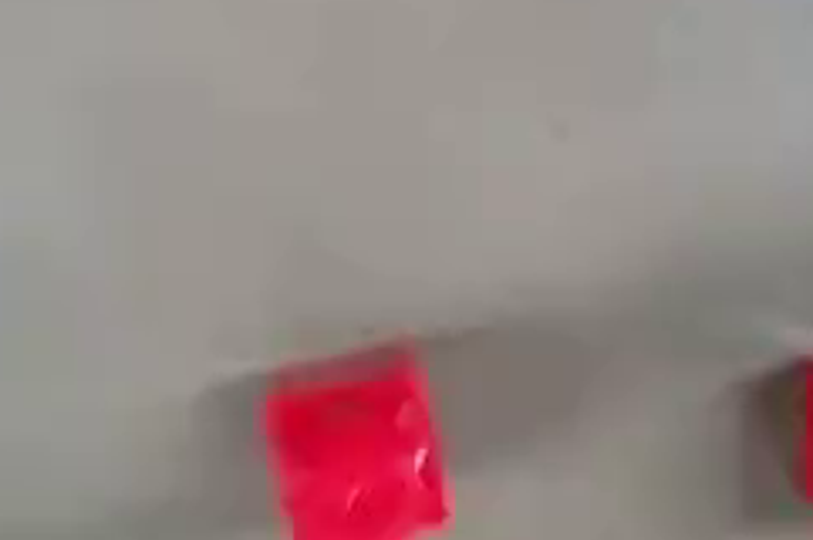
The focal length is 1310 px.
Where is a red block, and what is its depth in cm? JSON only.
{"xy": [355, 443], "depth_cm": 26.7}
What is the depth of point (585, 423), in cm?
30.3
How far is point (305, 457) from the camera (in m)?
0.267
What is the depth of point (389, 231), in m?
0.299
